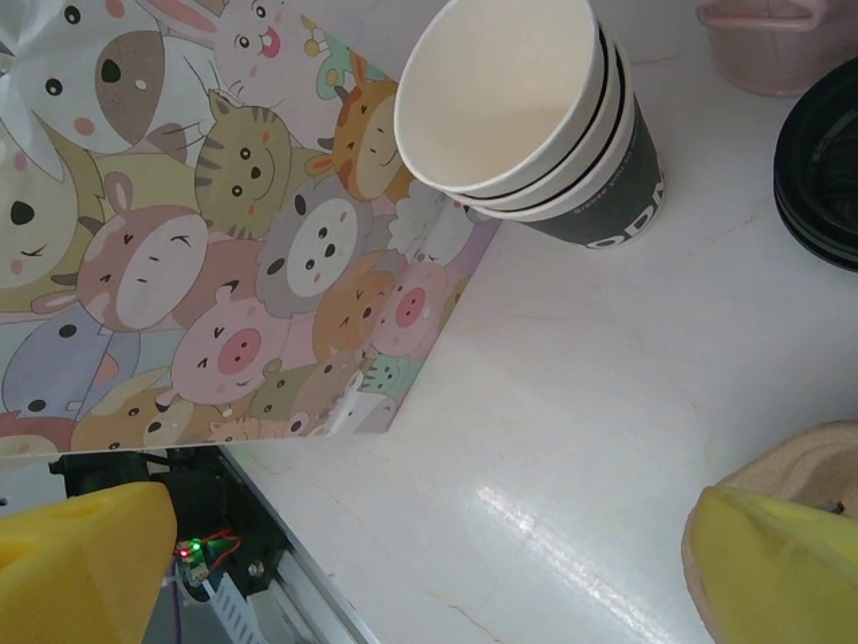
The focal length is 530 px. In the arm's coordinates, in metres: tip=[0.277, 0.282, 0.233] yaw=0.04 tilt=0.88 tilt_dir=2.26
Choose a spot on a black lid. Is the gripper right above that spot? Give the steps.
Black lid: pixel (818, 141)
Going straight down, the gripper lands at: (689, 456)
Offset right in the picture ≈ 0.069 m
Offset up in the picture ≈ 0.135 m
Picture right, in the arm's axes = (cos(yaw), sin(yaw)) = (cos(0.04), sin(0.04)) = (0.999, 0.040)
Picture up, in the arm's axes = (-sin(yaw), cos(yaw)) = (-0.040, 0.999)
Move = offset right × picture right + offset up × picture up = 0.069 × (0.999, 0.040) + 0.135 × (-0.040, 0.999) = (0.064, 0.138) m
New position = tip + move = (0.277, 0.282) + (0.064, 0.138) = (0.341, 0.420) m
Length of the move = √(0.064² + 0.138²) = 0.152 m
Lined up (within 0.02 m)? 0.152 ≥ 0.02, so no
